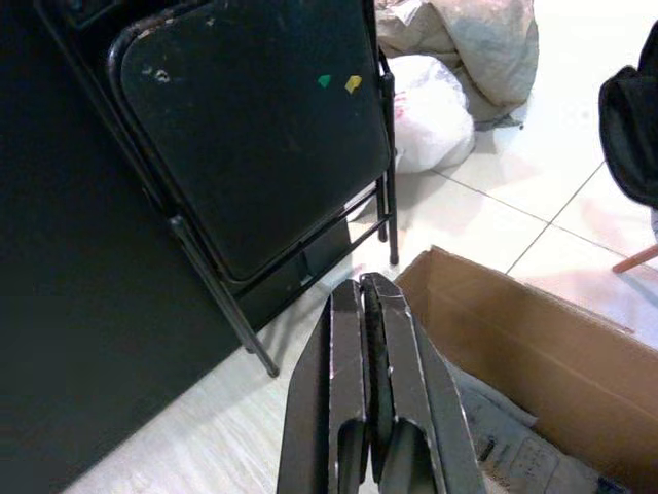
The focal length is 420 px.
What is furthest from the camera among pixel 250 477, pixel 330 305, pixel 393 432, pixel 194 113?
pixel 250 477

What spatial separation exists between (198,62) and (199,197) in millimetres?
162

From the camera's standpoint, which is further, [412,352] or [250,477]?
[250,477]

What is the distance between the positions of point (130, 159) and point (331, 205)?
1.116 ft

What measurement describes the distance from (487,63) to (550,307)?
2.825ft

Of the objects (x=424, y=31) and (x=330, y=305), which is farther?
(x=424, y=31)

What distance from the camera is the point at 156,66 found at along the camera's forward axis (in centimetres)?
44.7

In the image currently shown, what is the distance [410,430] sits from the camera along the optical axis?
6.4 centimetres

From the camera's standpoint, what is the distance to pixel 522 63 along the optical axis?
1.12 metres

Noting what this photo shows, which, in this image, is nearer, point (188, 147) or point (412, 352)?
point (412, 352)

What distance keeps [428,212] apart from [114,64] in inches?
34.23

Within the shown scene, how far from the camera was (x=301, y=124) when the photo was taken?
0.61m

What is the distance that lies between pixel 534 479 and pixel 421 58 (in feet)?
3.14

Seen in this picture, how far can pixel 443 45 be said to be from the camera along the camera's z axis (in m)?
1.14

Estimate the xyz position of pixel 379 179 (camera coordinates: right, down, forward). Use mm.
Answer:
(96, -134, 851)

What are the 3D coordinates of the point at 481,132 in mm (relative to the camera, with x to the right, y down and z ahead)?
(470, -358, 1321)

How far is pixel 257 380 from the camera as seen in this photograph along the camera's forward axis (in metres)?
0.91

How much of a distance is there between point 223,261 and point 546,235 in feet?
2.62

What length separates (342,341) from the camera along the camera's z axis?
0.254 ft

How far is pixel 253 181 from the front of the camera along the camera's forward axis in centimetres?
59.3

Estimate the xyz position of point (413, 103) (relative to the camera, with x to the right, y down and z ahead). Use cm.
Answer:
(20.9, -36.5, 107.5)

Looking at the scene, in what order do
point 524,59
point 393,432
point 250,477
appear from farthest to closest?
1. point 524,59
2. point 250,477
3. point 393,432

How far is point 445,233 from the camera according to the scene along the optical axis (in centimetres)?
108.4
